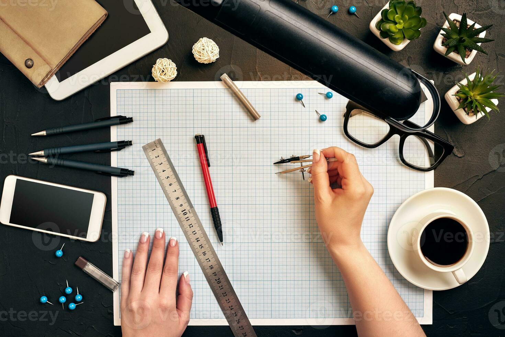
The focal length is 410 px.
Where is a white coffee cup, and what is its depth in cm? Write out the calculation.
Position in the image: (449, 268)
Edge pixels: (426, 215), (466, 281)
Span in pixels = √((466 - 426)² + (281 - 215)²) = 77 px
Actual span ≈ 9.2 cm
Distance from the camera = focal length × actual span / span in pixels = 410 × 9.2 / 77 = 49.0 cm
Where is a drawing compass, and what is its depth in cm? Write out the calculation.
Position in the image: (300, 161)
Edge pixels: (273, 164), (336, 160)
Span in pixels = √((336 - 273)² + (164 - 160)²) = 63 px
Actual span ≈ 8.2 cm
Distance from the camera = focal length × actual span / span in pixels = 410 × 8.2 / 63 = 53.4 cm
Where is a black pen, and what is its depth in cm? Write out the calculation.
Position in the image: (86, 126)
Edge pixels: (32, 135), (133, 119)
Span in pixels = √((133 - 32)² + (135 - 119)²) = 102 px
Actual span ≈ 13.7 cm
Distance from the camera = focal length × actual span / span in pixels = 410 × 13.7 / 102 = 55.1 cm
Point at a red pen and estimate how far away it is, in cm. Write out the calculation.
Position in the image: (208, 183)
Edge pixels: (198, 133), (222, 243)
Span in pixels = √((222 - 198)² + (243 - 133)²) = 113 px
Actual span ≈ 15.0 cm
Distance from the camera = focal length × actual span / span in pixels = 410 × 15.0 / 113 = 54.4 cm
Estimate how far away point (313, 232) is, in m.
0.551
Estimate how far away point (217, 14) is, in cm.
31.1
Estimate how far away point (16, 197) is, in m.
0.548
